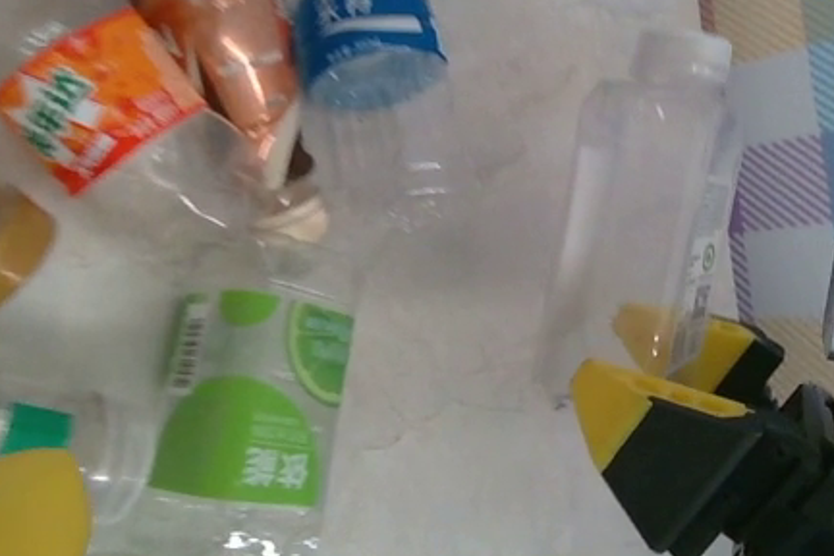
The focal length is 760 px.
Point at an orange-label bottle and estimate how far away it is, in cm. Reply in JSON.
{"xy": [103, 91], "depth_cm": 24.1}
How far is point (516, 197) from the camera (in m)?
0.48
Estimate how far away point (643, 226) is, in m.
0.30
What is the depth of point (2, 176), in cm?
26.4
